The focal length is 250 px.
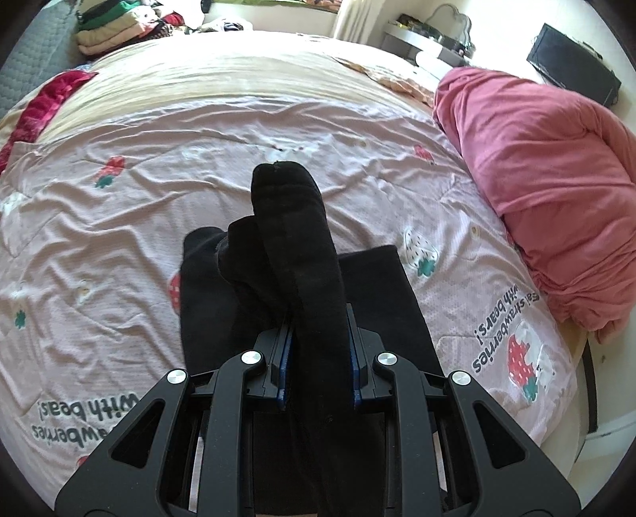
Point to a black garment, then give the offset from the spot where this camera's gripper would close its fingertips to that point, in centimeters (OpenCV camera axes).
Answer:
(381, 286), offset (6.8, 0.0, 12.3)

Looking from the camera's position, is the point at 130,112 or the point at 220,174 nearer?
the point at 220,174

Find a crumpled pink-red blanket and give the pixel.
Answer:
[552, 198]

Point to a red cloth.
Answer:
(43,107)

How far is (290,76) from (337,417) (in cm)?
74.2

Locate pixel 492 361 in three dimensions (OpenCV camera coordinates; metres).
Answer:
(0.239, 0.148, 0.249)

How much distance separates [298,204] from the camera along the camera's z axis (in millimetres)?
115

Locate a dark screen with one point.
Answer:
(572, 75)

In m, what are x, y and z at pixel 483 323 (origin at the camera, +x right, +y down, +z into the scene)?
(0.234, 0.099, 0.278)

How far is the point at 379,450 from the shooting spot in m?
0.098

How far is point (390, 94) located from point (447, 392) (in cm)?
83.5

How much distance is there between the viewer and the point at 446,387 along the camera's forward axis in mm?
65

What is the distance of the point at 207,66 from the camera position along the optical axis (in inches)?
20.98

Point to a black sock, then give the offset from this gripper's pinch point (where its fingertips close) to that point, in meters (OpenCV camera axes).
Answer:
(296, 247), offset (-0.010, -0.038, -0.019)

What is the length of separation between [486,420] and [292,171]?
132 millimetres

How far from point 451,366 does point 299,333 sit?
9.10 inches

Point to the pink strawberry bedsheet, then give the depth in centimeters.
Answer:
(139, 238), 23.6 centimeters

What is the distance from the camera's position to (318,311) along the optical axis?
4.13 inches

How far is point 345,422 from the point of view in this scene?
0.105m

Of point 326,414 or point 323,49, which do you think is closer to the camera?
point 326,414

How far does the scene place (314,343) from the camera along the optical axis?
0.103m

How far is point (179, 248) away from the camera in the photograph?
249 mm

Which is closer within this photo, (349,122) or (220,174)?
(220,174)
